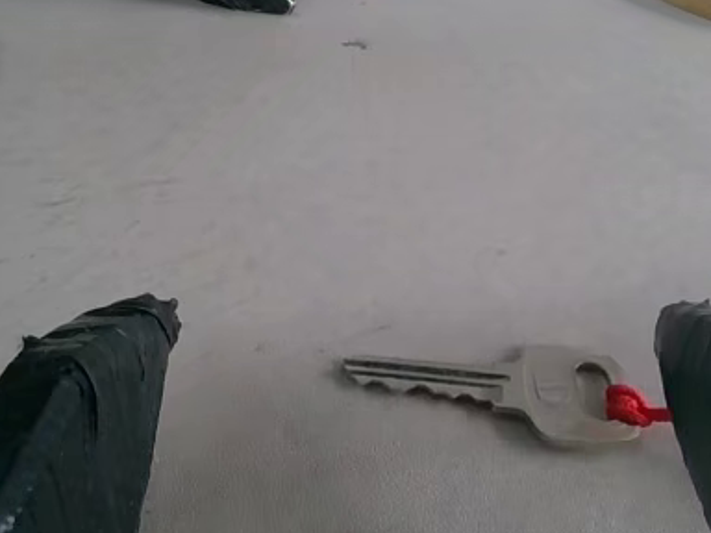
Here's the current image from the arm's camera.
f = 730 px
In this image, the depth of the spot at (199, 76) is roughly 21.6 cm.
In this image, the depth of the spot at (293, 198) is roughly 17.8 cm.
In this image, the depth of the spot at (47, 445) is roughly 6.2 cm.
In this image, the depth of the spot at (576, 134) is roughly 21.3 cm.
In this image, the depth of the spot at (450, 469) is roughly 12.6 cm.
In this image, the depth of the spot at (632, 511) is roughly 12.3 cm.
